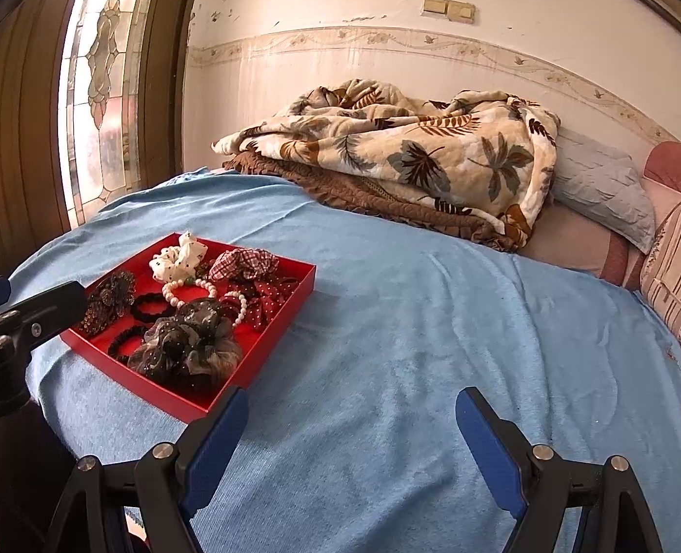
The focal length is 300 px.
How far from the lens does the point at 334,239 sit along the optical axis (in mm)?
530

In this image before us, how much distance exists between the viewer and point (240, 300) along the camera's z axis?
0.30 metres

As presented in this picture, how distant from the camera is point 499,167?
557 millimetres

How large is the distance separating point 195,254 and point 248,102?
992 mm

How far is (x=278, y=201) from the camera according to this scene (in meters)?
0.68

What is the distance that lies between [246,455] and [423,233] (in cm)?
54.2

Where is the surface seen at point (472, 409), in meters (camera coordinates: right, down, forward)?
(0.046, 0.046, 0.090)

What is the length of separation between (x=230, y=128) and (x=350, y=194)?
78.0 centimetres

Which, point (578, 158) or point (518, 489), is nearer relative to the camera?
point (518, 489)

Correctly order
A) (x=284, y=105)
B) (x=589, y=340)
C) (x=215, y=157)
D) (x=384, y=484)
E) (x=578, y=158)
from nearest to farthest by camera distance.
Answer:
(x=384, y=484), (x=589, y=340), (x=578, y=158), (x=284, y=105), (x=215, y=157)

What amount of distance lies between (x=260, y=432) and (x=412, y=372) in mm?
152

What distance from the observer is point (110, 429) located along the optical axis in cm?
17.2

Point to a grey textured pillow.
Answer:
[601, 190]

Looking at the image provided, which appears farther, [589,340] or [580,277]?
[580,277]

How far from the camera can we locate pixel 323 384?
0.25 metres

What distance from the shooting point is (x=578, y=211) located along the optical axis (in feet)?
1.80

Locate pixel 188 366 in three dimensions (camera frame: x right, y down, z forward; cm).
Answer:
(-11.6, 6.6, 19.8)

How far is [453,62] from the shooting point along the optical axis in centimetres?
73.5
